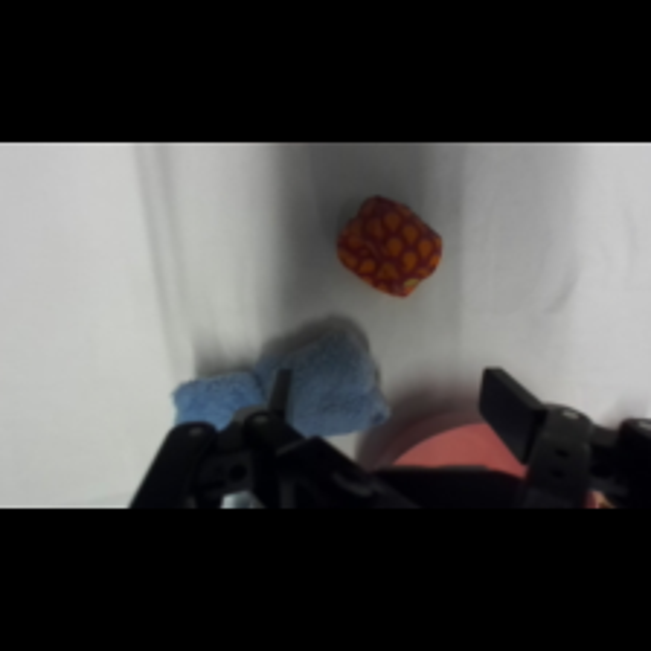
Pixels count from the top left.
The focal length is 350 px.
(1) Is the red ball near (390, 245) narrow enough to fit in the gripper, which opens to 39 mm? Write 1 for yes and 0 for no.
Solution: 0
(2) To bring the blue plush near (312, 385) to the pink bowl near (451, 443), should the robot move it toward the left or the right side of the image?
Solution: right
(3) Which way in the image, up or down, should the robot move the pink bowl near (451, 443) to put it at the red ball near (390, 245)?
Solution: up
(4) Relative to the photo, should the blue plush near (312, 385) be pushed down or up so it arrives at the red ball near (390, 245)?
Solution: up
